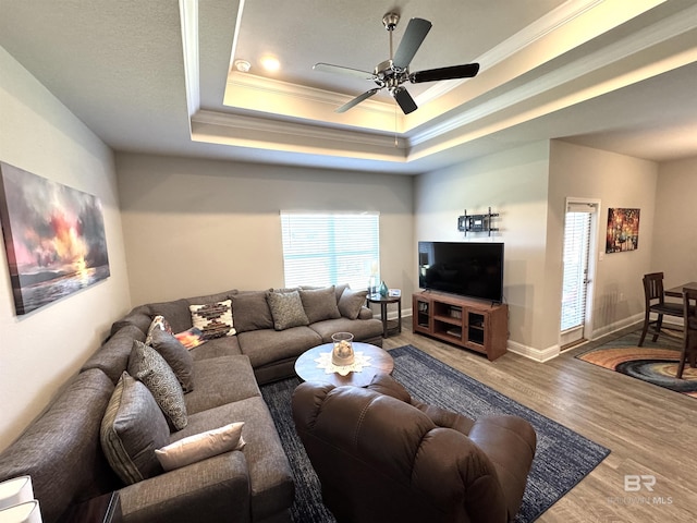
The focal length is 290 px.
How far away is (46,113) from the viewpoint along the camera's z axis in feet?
5.82

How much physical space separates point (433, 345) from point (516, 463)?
2712mm

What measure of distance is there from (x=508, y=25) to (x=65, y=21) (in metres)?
2.66

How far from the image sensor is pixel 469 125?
3166 mm

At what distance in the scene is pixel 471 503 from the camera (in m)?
0.89

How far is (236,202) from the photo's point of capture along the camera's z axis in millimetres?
3852

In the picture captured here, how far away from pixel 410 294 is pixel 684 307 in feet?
10.9

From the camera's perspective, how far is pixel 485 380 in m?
3.04

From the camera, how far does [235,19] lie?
1583 millimetres

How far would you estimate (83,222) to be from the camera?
7.06 ft

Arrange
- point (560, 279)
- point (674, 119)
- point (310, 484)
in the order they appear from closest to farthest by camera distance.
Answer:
point (310, 484) → point (674, 119) → point (560, 279)

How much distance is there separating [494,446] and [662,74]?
257cm

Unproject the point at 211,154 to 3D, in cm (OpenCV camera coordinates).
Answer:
(-162, -127, 341)

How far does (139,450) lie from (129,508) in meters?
0.21

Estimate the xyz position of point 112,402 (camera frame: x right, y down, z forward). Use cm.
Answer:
(-114, 68, 139)

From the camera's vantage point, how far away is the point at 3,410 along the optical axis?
1.24m

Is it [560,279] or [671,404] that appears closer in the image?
[671,404]

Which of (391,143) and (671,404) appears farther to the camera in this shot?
(391,143)

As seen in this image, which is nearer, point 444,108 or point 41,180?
point 41,180

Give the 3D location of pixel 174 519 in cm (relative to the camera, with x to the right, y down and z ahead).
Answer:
(-66, 98, 110)

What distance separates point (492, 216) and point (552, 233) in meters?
0.72

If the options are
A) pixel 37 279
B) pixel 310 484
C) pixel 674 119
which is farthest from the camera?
pixel 674 119

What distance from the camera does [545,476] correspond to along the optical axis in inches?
73.2
